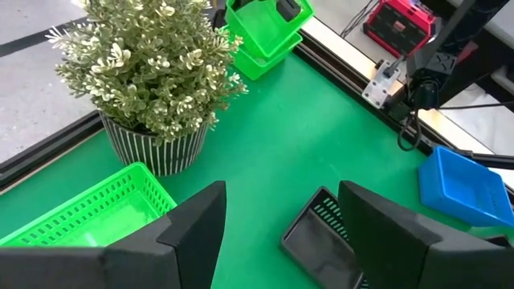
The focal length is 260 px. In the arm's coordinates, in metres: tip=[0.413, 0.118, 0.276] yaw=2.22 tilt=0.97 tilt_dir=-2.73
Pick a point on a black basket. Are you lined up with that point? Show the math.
Black basket: at (315, 240)
Spot straight below the gripper: (197, 275)
Offset right in the picture ≈ 0.167 m
Offset up in the picture ≈ 0.053 m
Picture right, in the arm's axes = (cos(yaw), sin(yaw)) = (cos(2.22), sin(2.22)) = (-0.605, 0.797)
Picture up, in the arm's axes = (-sin(yaw), cos(yaw)) = (-0.797, -0.605)
Move = offset right × picture right + offset up × picture up = 0.167 × (-0.605, 0.797) + 0.053 × (-0.797, -0.605) = (-0.143, 0.101) m
New position = tip + move = (0.413, 0.118) + (-0.143, 0.101) = (0.270, 0.219) m
Length of the move = √((-0.143)² + 0.101²) = 0.175 m
Lined up (within 0.02 m)? 0.175 ≥ 0.02, so no
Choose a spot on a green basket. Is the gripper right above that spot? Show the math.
Green basket: at (113, 209)
Spot straight below the gripper: (197, 275)
Offset right in the picture ≈ -0.116 m
Offset up in the picture ≈ 0.072 m
Picture right, in the arm's axes = (cos(yaw), sin(yaw)) = (cos(2.22), sin(2.22)) = (-0.605, 0.797)
Picture up, in the arm's axes = (-sin(yaw), cos(yaw)) = (-0.797, -0.605)
Move = offset right × picture right + offset up × picture up = -0.116 × (-0.605, 0.797) + 0.072 × (-0.797, -0.605) = (0.013, -0.136) m
New position = tip + move = (0.413, 0.118) + (0.013, -0.136) = (0.426, -0.018) m
Length of the move = √(0.013² + (-0.136)²) = 0.137 m
Lined up (within 0.02 m)? 0.137 ≥ 0.02, so no
